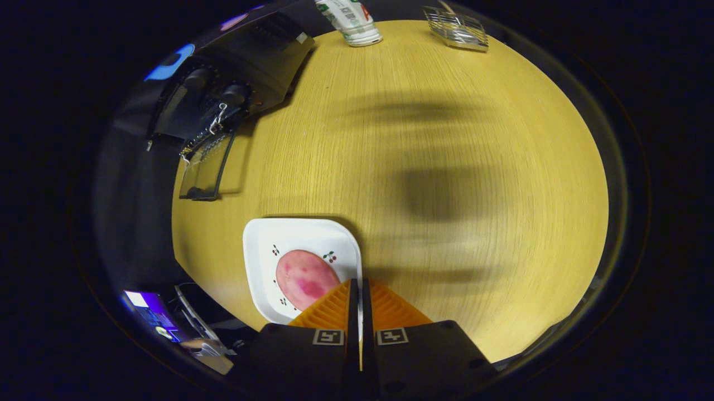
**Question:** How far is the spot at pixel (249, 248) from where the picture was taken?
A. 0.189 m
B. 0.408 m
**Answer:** A

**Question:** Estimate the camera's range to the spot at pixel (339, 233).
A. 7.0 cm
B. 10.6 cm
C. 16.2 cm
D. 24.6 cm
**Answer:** C

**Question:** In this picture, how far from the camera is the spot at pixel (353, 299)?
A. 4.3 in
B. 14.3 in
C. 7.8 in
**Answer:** A

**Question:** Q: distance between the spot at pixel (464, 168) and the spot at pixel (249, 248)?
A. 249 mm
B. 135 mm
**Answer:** A

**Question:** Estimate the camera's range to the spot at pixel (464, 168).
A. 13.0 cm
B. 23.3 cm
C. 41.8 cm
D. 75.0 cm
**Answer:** A

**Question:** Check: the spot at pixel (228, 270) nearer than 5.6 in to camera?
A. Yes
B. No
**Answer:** B

